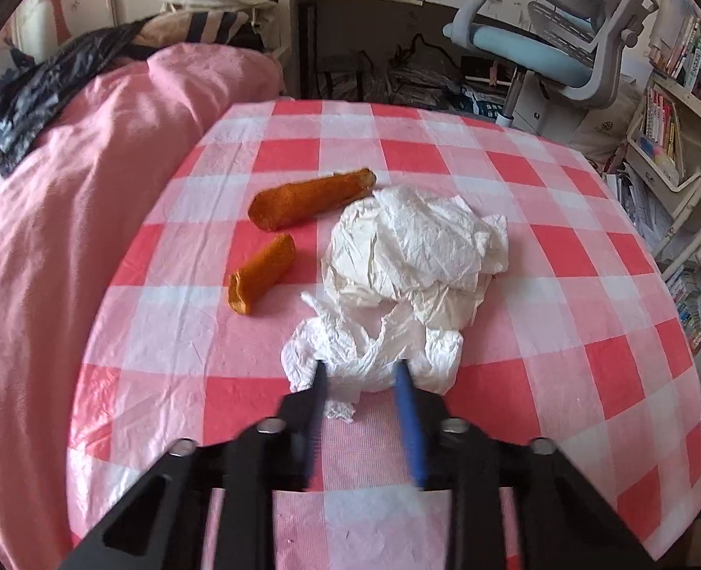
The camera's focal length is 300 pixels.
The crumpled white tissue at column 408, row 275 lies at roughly 132 mm from the camera.
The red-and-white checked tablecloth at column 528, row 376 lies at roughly 138 mm from the camera.
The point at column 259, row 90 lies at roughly 376 mm from the camera.
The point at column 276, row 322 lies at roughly 151 mm from the camera.
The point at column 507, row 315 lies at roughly 160 mm from the camera.
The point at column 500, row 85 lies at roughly 1051 mm from the camera.
